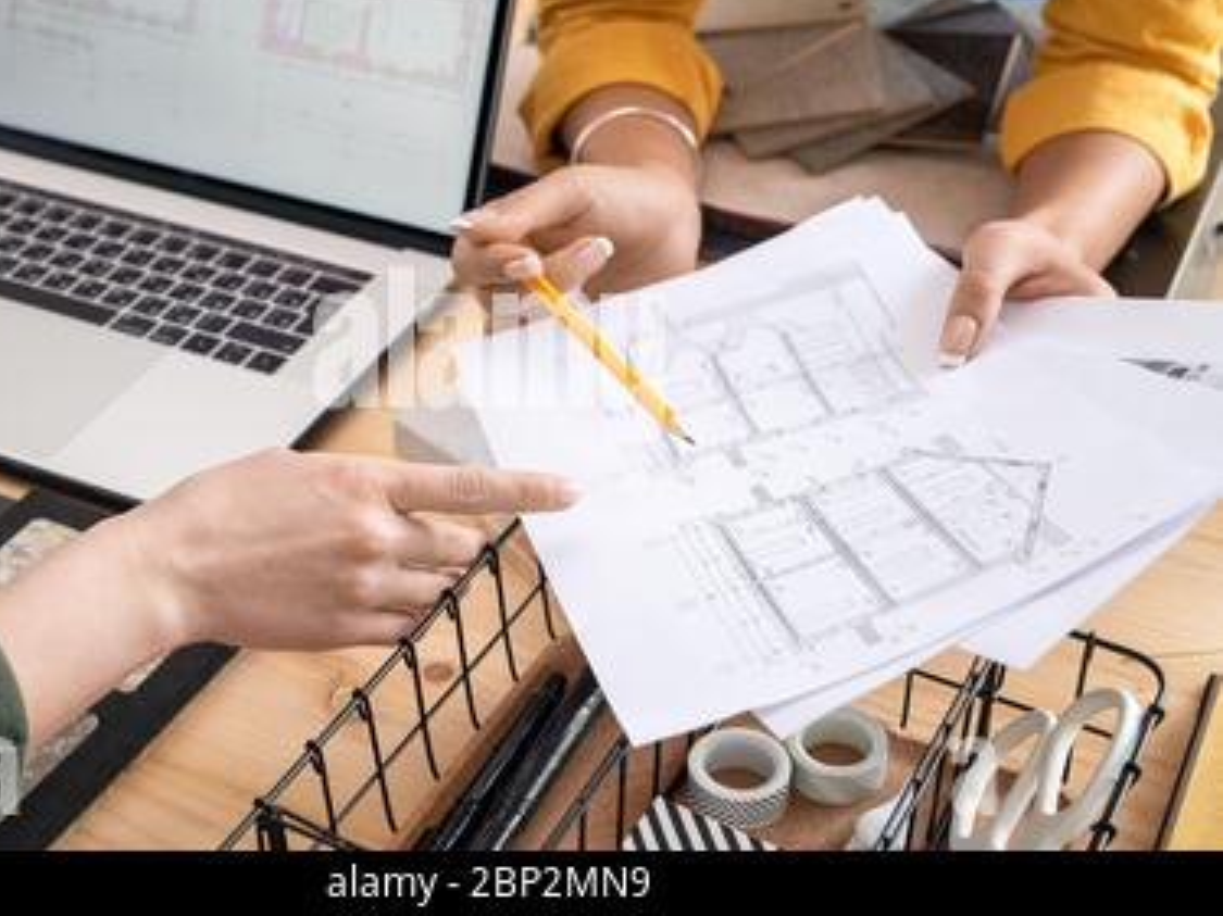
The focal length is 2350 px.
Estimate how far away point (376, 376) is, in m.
1.12
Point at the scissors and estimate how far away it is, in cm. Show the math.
Position in the image: (1041, 777)
Opposite edges: (953, 849), (1139, 705)
Size in pixels = sqrt((1139 - 953)^2 + (849 - 705)^2) = 235 px
True size: about 7.5 cm
Distance from the camera = focal length * true size / size in pixels = 2350 * 7.5 / 235 = 75.0 cm
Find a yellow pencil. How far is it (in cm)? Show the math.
Position in the image: (608, 356)
Opposite edges: (536, 278), (693, 441)
Size in pixels = sqrt((693 - 536)^2 + (441 - 278)^2) = 226 px
True size: about 9.1 cm
Distance from the camera = focal length * true size / size in pixels = 2350 * 9.1 / 226 = 94.6 cm
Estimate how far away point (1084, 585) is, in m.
0.84
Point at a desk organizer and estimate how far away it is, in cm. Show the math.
Position in the image: (614, 780)
Opposite edges: (301, 748), (1162, 715)
Size in pixels = sqrt((1162 - 301)^2 + (748 - 715)^2) = 862 px
True size: about 33.4 cm
Distance from the camera = focal length * true size / size in pixels = 2350 * 33.4 / 862 = 91.1 cm
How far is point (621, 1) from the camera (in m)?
1.30
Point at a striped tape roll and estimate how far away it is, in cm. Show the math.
Position in the image: (686, 832)
Opposite edges: (637, 826), (771, 849)
Size in pixels = sqrt((771 - 637)^2 + (849 - 826)^2) = 136 px
True size: about 4.9 cm
Distance from the camera = focal length * true size / size in pixels = 2350 * 4.9 / 136 = 84.7 cm
